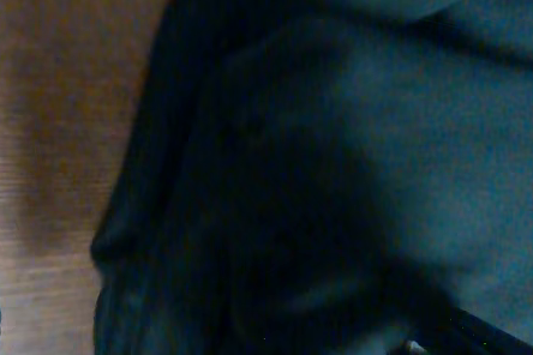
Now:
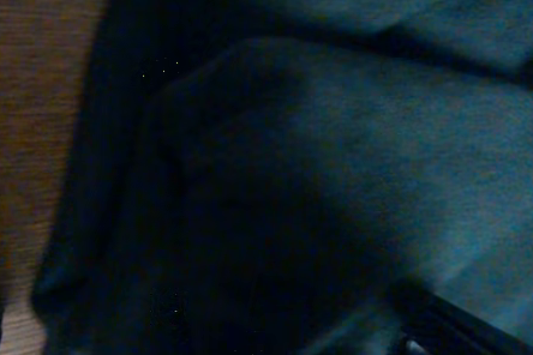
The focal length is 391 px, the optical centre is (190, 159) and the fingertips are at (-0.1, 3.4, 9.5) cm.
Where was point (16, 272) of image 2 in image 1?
[80, 225]
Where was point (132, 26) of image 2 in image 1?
[194, 11]
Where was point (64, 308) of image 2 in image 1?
[120, 258]
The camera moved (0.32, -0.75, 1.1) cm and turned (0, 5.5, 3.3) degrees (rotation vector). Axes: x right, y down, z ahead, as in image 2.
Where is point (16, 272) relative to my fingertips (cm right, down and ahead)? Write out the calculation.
Same point in image 1: (80, 225)
Lens distortion: small
Without the rotation = (80, 225) rotated by (0, -5.5, -3.3) degrees = (42, 235)
Parallax in y = 235 - 272 = -37 px
Pixels from centre = 235 - 159 = 76 px
Depth = (focal length × move down - pixels from centre × move ahead) / parallax = (391 × (-0.75) - 76 × 1.1) / (-37) = (-293.25 - 83.6) / (-37) = -376.85 / (-37) = 10.2 cm
Right of the camera = (x - centre x) × depth / focal length = (16 - 190) × 10.2 / 391 = -4.5 cm
Down from the camera = (y - centre y) × depth / focal length = (272 - 159) × 10.2 / 391 = 2.9 cm
Offset = (right, down, depth) - fingertips = (-4.5, 2.9, 10.2) - (-0.1, 3.4, 9.5) = (-4.4, -0.5, 0.7) cm
Between the fingers? maybe
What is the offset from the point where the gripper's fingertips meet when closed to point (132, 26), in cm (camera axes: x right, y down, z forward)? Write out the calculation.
Same point in image 1: (194, 11)
Lens distortion: small
Without the rotation = (194, 11) rotated by (0, -5.5, -3.3) degrees = (148, 11)
Parallax in x = 148 - 132 = 16 px
Pixels from centre = 148 - 190 = -42 px
Depth = (focal length × move right - pixels from centre × move ahead) / parallax = (391 × 0.32 - (-42) × 1.1) / 16 = (125.12 - (-46.2)) / 16 = 171.32 / 16 = 10.7 cm
Right of the camera = (x - centre x) × depth / focal length = (132 - 190) × 10.7 / 391 = -1.6 cm
Down from the camera = (y - centre y) × depth / focal length = (26 - 159) × 10.7 / 391 = -3.6 cm
Offset = (right, down, depth) - fingertips = (-1.6, -3.6, 10.7) - (-0.1, 3.4, 9.5) = (-1.5, -7.0, 1.2) cm
Between the fingers? no
